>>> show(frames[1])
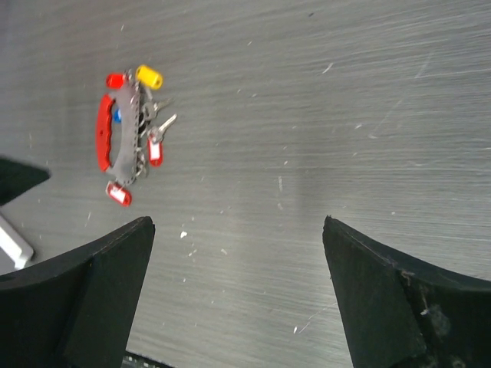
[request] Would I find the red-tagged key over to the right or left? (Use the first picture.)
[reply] left
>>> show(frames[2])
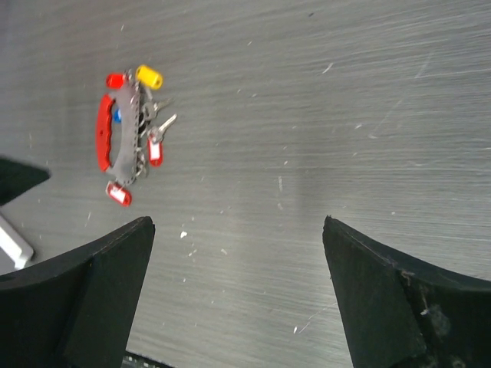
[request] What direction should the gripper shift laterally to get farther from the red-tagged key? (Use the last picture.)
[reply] right
